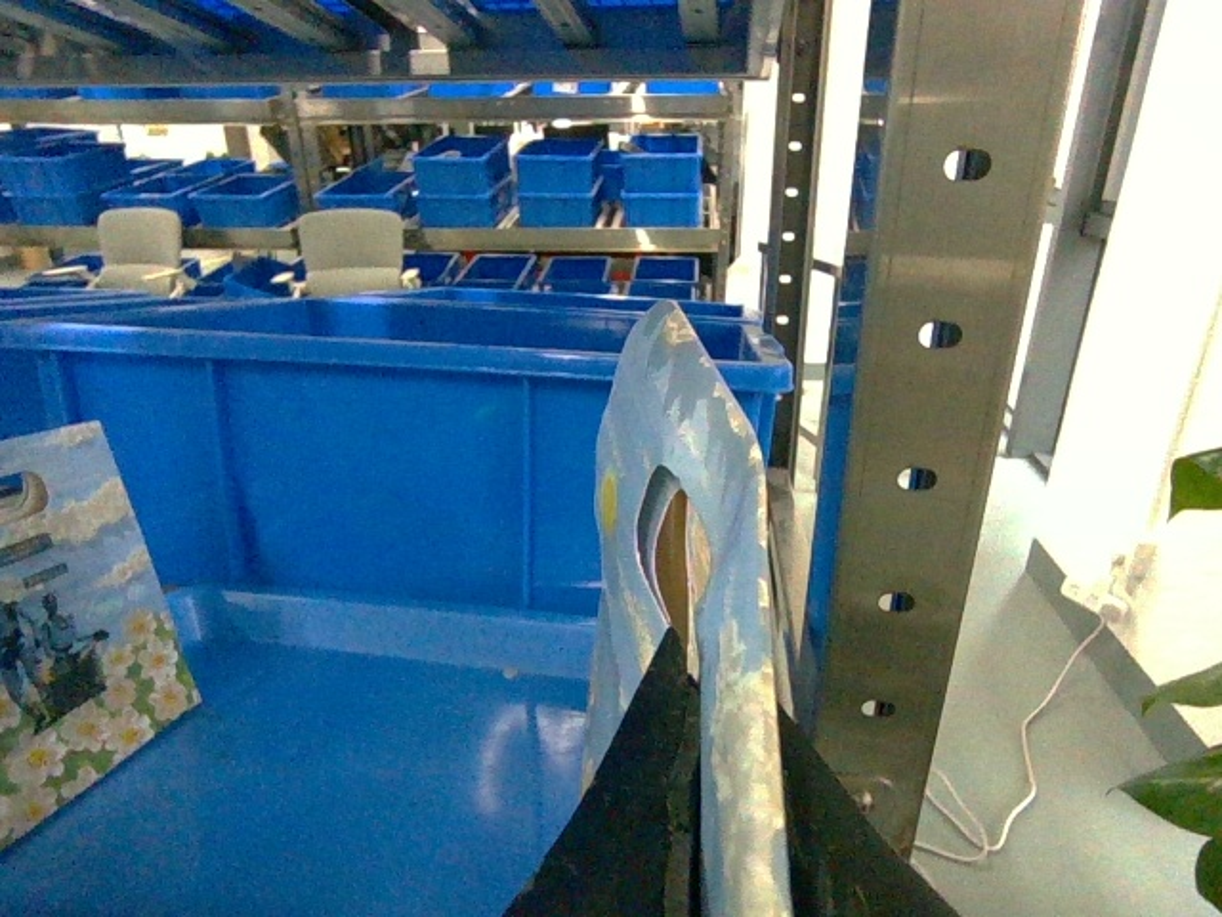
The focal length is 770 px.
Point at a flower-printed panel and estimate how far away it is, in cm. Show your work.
Position in the image: (77, 640)
Edge pixels: (100, 426), (100, 778)
Span in the image = 778 - 426 = 352 px
True span ~ 15.9 cm
Depth = focal length * true span / span in the image = 770 * 15.9 / 352 = 34.8 cm
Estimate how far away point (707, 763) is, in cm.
7.6
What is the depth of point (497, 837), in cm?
32.7
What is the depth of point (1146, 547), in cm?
146.9
